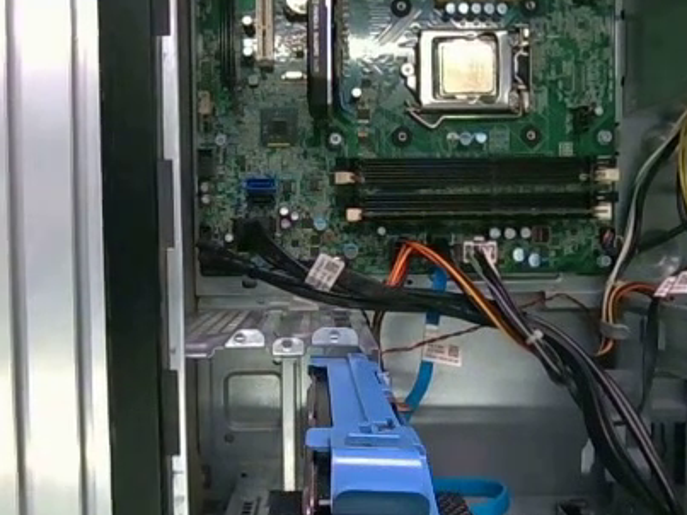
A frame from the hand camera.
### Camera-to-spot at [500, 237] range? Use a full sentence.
From the viewpoint of this photo, the spot at [500, 237] is 0.400 metres away.

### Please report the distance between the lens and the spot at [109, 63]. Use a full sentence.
The spot at [109, 63] sits 0.235 metres from the camera.

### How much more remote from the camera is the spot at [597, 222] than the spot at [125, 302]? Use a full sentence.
The range offset of the spot at [597, 222] beyond the spot at [125, 302] is 0.169 metres.

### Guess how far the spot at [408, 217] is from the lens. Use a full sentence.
The spot at [408, 217] is at a depth of 0.396 metres.

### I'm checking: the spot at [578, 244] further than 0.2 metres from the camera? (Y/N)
Y.

